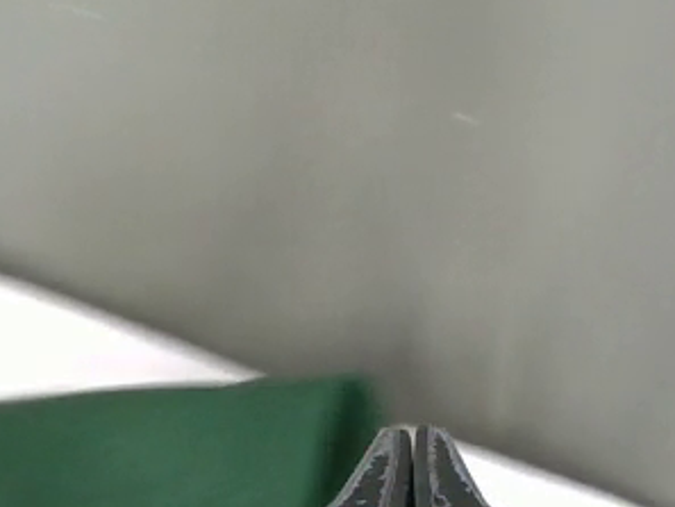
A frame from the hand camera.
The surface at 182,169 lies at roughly 9.5 in from the camera.
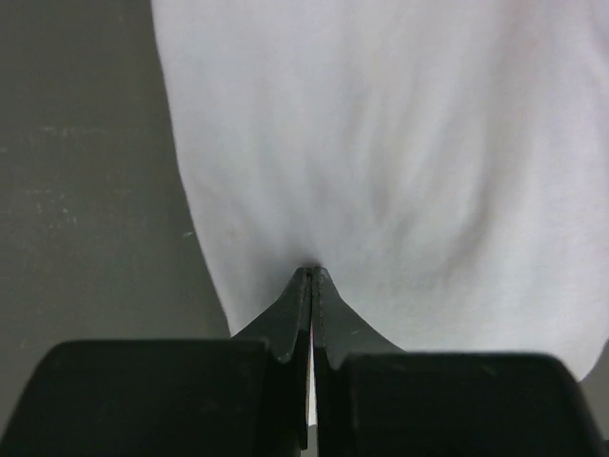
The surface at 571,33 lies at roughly 5.2 in from the camera.
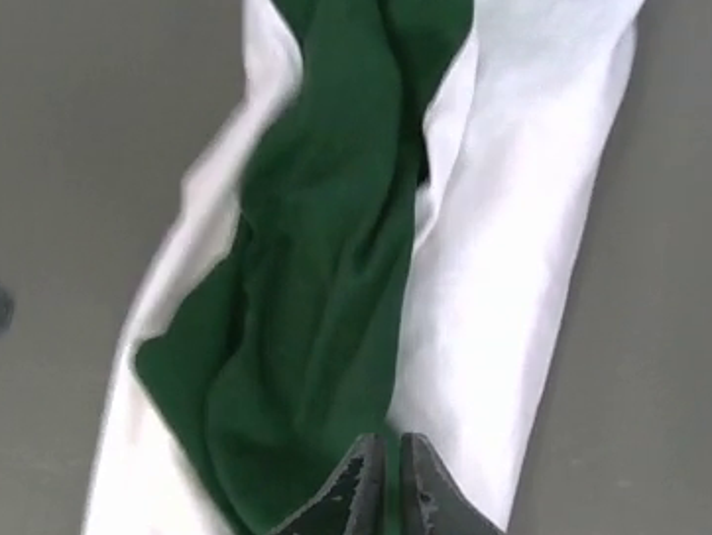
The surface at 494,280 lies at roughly 11.7 in from the camera.
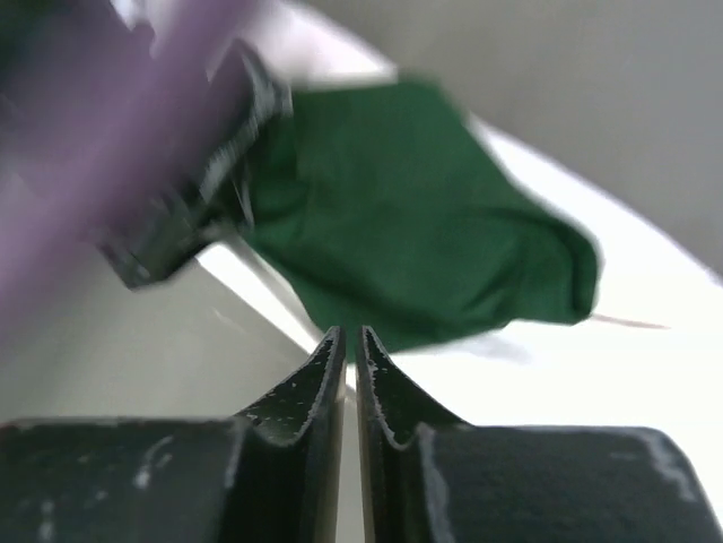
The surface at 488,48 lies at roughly 10.2 in from the camera.
